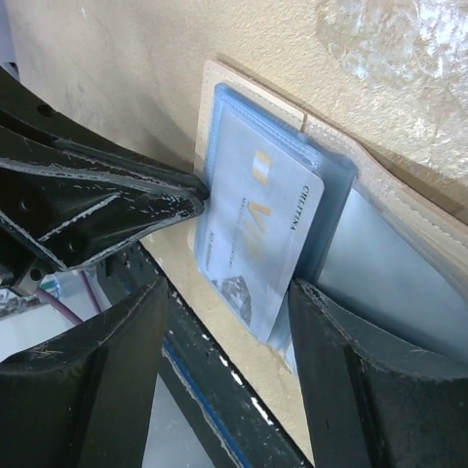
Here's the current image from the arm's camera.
Prompt: with the pale silver credit card as reference, is the beige-tan bifold card holder at [402, 263] up or down in the image
Response: down

Prompt: For alignment with the gripper, which side of the frame should the beige-tan bifold card holder at [402, 263] be shifted toward?
Response: left

Prompt: Are the fingertips left or right of the pale silver credit card from this viewpoint?
Response: left

